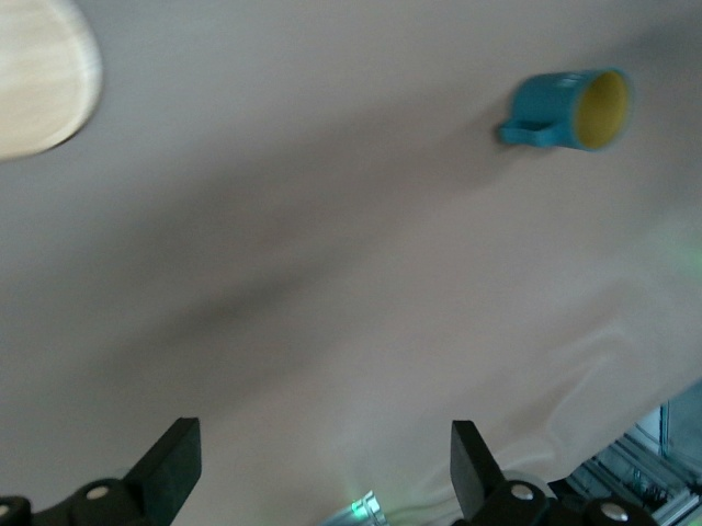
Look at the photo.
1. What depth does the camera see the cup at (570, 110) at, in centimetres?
Around 41 centimetres.
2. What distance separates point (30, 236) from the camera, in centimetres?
35 centimetres.
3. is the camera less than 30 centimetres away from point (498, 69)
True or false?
false
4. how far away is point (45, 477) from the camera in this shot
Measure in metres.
It's roughly 0.43 metres from the lens.
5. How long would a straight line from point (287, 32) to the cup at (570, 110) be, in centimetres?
Around 28 centimetres, point to point.
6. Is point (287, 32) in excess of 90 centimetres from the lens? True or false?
false
